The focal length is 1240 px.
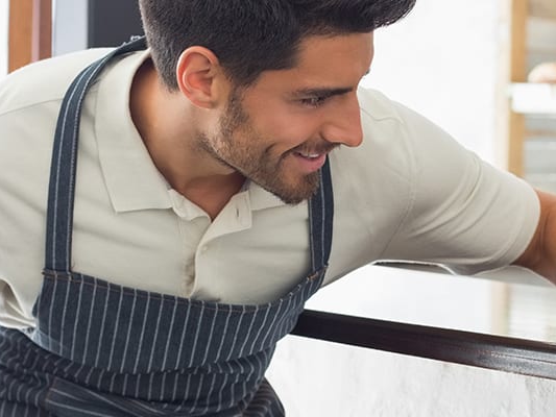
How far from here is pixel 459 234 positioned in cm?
146

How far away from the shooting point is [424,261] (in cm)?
155

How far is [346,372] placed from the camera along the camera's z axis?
1935mm

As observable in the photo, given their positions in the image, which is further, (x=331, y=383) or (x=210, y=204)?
(x=331, y=383)

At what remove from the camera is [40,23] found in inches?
114

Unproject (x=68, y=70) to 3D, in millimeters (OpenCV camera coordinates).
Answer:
(-240, -158, 1441)

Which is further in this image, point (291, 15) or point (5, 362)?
point (5, 362)

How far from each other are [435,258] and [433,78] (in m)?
3.08

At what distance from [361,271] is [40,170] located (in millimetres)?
719

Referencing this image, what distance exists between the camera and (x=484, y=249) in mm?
1477

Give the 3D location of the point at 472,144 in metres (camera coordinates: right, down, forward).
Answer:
(0.67, -0.22, 4.29)

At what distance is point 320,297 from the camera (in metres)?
1.64

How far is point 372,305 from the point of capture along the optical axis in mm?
1519

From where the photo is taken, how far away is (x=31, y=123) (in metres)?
1.36

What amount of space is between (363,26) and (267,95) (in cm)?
12

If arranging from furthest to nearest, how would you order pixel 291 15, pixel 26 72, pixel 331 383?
pixel 331 383 > pixel 26 72 > pixel 291 15

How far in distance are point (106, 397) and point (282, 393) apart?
61cm

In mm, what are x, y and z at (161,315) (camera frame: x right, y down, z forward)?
(-129, 119, 1389)

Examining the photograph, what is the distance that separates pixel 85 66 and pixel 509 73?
8.87ft

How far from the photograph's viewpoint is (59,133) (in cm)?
136

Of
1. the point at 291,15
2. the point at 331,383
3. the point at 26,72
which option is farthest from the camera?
the point at 331,383

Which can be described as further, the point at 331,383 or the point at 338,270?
the point at 331,383

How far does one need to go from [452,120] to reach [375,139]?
9.81 ft
